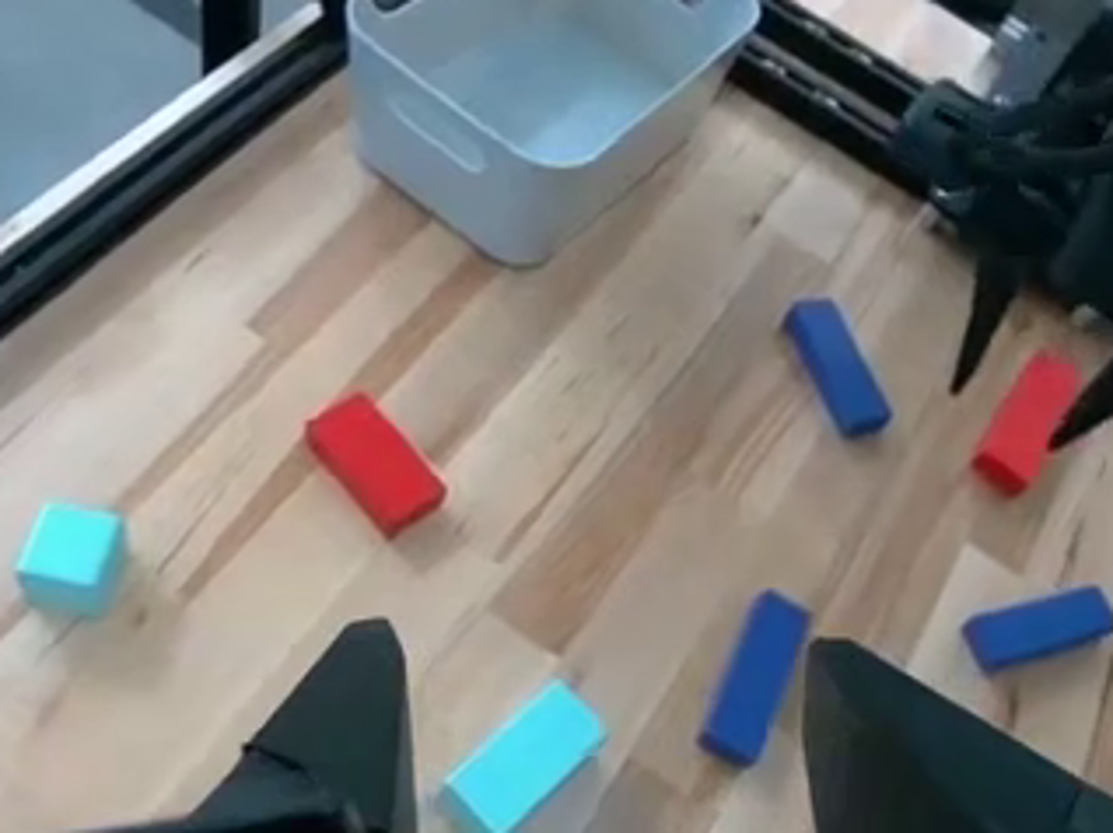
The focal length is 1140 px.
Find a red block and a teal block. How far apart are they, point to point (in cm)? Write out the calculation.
Red block: at (362, 449), depth ~ 48.0 cm
Teal block: at (547, 740), depth ~ 42.3 cm
Gap in the image plane ~ 13.7 cm
Depth gap = 48.0 - 42.3 = 5.7 cm
Straight-line distance = sqrt(gap in the image plane**2 + depth gap**2) = sqrt(13.7**2 + 5.7**2) = 14.8 cm
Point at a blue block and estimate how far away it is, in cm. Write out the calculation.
Location: (820, 334)
Edges: (803, 302), (872, 432)
Size in pixels = sqrt((872 - 803)**2 + (432 - 302)**2) = 147 px
Physical size ~ 7.7 cm
Distance = focal length * physical size / size in pixels = 1140 * 7.7 / 147 = 59.7 cm
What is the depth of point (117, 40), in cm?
168.1
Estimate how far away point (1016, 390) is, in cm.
59.8
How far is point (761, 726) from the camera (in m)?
0.467
